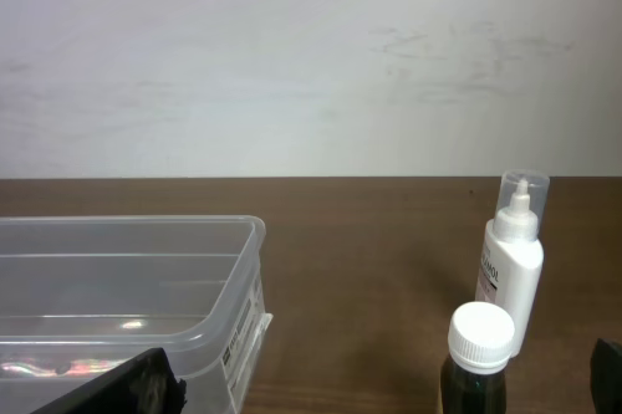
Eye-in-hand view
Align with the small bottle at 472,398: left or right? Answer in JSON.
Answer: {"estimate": "right"}
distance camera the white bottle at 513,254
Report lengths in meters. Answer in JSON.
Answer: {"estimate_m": 0.267}
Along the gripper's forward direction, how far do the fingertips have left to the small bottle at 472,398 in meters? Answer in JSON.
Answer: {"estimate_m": 0.069}
